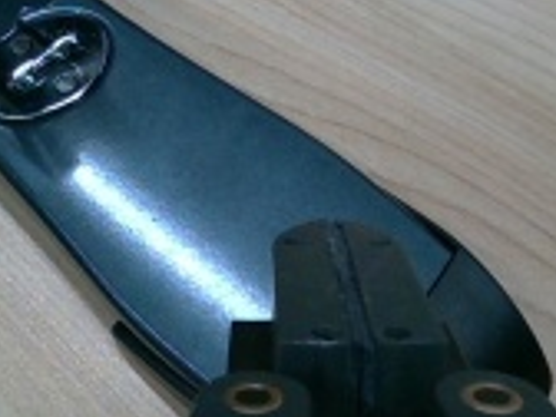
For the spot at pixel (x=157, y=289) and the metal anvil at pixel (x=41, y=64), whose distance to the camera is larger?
The metal anvil at pixel (x=41, y=64), it's more distant.
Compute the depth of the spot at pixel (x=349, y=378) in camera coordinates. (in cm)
7.3 centimetres.
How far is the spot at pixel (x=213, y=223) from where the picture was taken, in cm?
12.5 centimetres.
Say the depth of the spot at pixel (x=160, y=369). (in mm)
Roughly 120 millimetres.
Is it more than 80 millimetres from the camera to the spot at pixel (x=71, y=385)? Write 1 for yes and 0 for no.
1
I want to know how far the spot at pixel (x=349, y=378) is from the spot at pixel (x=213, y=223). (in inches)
2.2 inches or so.
